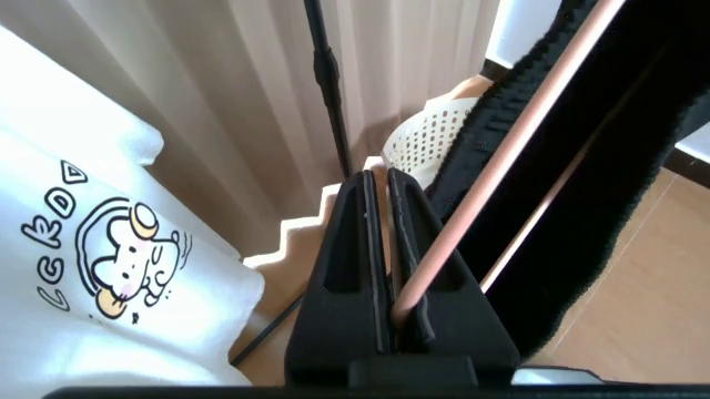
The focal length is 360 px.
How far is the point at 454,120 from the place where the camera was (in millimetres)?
1229

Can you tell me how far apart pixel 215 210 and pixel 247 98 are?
0.973 ft

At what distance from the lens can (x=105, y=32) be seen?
52.7cm

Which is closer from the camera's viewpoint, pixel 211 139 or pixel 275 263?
pixel 211 139

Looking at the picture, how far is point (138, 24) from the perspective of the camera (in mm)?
566

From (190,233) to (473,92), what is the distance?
1.42 m

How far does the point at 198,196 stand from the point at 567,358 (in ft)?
3.56

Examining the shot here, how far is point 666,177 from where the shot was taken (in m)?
1.30

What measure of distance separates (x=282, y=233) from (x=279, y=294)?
206 millimetres

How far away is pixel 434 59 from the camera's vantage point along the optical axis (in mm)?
1293

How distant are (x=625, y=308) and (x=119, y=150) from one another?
135.5cm

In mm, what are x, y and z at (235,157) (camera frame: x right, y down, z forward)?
(-288, -101, 893)

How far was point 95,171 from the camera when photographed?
0.46m

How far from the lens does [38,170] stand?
0.38 m

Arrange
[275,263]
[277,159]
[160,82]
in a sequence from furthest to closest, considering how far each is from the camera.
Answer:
[275,263], [277,159], [160,82]

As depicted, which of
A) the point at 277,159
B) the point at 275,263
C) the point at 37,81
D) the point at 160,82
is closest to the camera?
the point at 37,81

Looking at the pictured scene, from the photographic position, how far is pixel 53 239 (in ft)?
1.24

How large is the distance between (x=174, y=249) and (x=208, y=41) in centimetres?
37.9

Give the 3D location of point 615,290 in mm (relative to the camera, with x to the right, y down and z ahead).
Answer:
(820, 289, 1122)

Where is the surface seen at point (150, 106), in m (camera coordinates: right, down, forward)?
(-0.358, -0.163, 0.637)

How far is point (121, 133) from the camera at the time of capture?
532 millimetres

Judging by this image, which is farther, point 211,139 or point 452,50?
point 452,50
